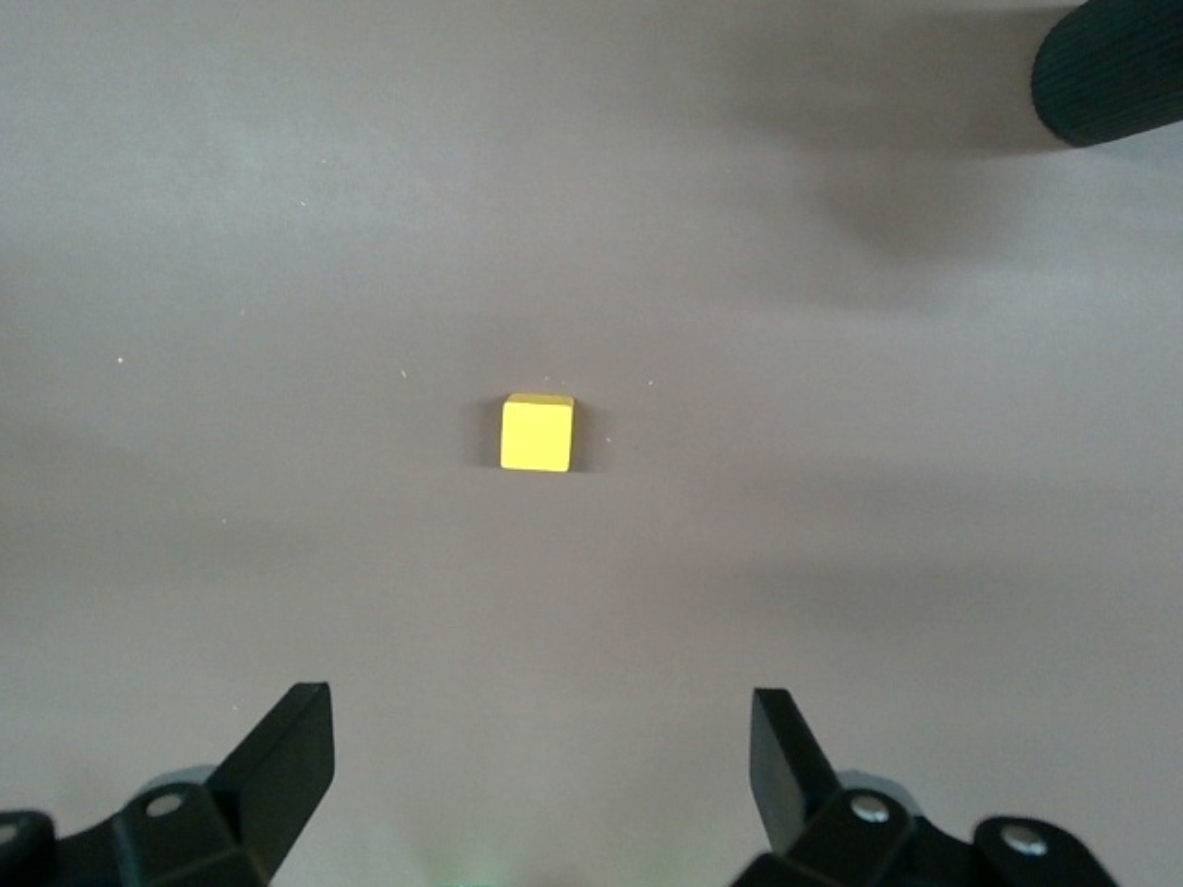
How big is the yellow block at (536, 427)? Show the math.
Real size: about 5.4 cm
Endpoints: (534, 470), (538, 396)
Size in the image = sqrt((538 - 534)^2 + (470 - 396)^2) = 74 px
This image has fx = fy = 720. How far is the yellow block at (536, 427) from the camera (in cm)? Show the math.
Distance = focal length * real size / size in the image = 720 * 5.4 / 74 = 52.5 cm
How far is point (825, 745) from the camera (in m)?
0.628
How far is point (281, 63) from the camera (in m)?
0.509
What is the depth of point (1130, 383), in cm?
56.1
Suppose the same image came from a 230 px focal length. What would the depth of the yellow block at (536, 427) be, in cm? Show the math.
Distance = focal length * real size / size in the image = 230 * 5.4 / 74 = 16.8 cm
